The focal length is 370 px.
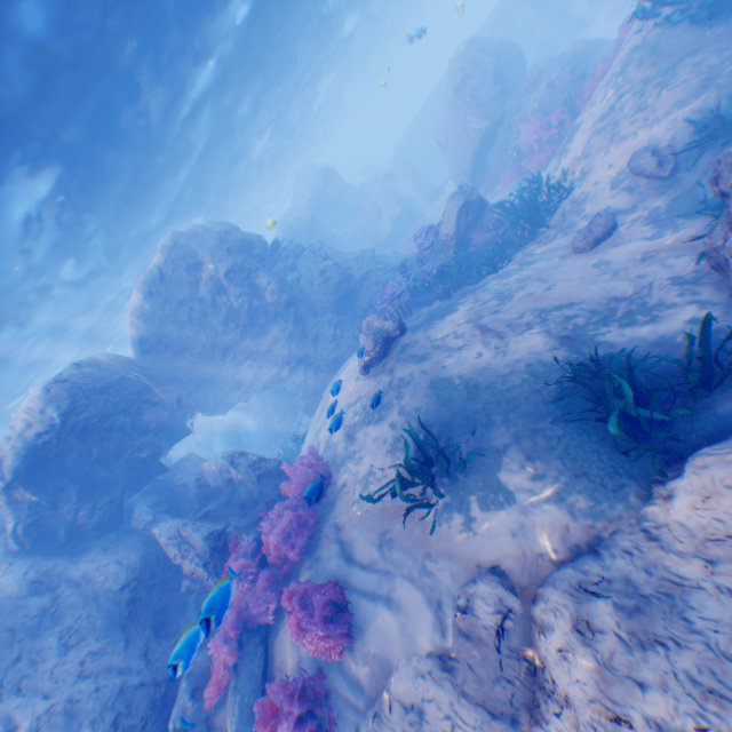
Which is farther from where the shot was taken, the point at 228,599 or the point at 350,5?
the point at 350,5

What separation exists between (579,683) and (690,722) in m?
0.95

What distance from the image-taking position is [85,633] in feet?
25.8

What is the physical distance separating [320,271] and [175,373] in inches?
290

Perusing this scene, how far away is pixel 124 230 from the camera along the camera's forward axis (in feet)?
58.0

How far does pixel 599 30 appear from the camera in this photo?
23781mm

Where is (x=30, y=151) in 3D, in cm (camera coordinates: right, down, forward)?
(-903, -577, 984)

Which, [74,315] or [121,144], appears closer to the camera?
[121,144]

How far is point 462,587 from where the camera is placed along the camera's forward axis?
538 centimetres

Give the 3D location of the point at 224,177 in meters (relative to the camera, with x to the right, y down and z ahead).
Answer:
(-9.69, -12.91, 25.11)

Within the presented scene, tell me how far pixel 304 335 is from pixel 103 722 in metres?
12.6

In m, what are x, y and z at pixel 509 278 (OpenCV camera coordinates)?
(4.10, -2.50, 10.46)

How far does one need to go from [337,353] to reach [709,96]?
44.0 feet

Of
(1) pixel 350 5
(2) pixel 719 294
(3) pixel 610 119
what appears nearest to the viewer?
(2) pixel 719 294

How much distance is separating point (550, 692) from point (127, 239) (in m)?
22.8

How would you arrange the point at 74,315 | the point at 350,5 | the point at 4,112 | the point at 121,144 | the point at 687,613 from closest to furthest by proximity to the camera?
the point at 687,613
the point at 4,112
the point at 121,144
the point at 74,315
the point at 350,5

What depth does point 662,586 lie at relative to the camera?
156 inches

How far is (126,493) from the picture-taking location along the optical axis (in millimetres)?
11094

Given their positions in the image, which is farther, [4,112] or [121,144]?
[121,144]

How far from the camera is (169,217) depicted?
21.6 m

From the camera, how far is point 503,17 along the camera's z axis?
29.6 m

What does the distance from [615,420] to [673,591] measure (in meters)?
2.19

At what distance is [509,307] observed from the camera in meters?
8.69
